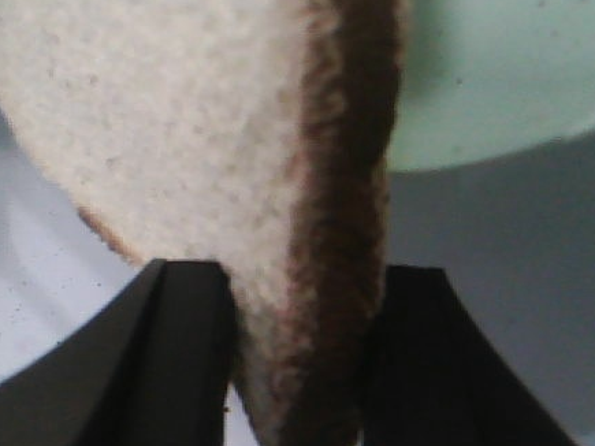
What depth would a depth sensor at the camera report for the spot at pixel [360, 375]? ~100 millimetres.
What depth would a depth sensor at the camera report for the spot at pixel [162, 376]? ~87 millimetres.
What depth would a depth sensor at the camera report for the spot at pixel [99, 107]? ~122 millimetres.
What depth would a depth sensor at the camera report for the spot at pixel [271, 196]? ~86 millimetres.
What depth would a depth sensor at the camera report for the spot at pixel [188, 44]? ~88 millimetres.
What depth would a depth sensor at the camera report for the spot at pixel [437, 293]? ~104 millimetres.
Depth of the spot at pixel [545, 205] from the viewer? ~122 millimetres.
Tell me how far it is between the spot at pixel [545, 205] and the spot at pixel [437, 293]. ~33 millimetres.
